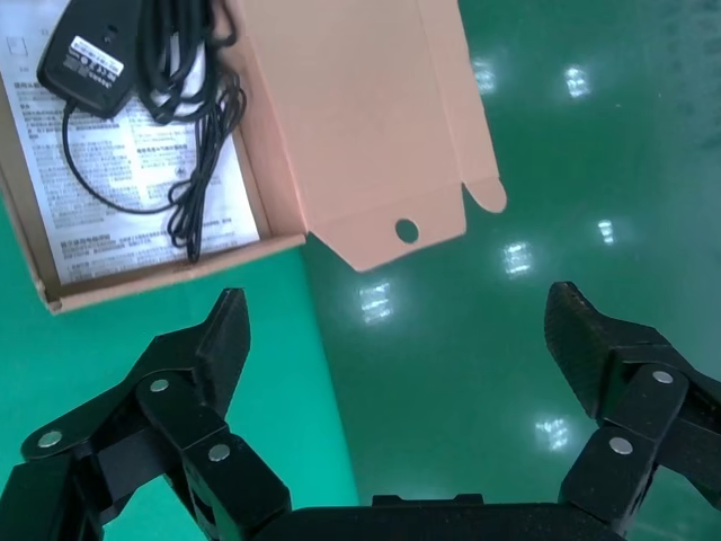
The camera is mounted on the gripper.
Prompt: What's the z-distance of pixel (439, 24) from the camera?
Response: 470 mm

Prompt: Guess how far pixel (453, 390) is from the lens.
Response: 537 mm

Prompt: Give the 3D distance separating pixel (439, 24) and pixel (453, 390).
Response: 375 mm

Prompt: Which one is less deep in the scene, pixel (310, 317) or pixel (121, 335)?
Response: pixel (121, 335)

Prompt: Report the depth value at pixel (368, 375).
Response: 471 mm

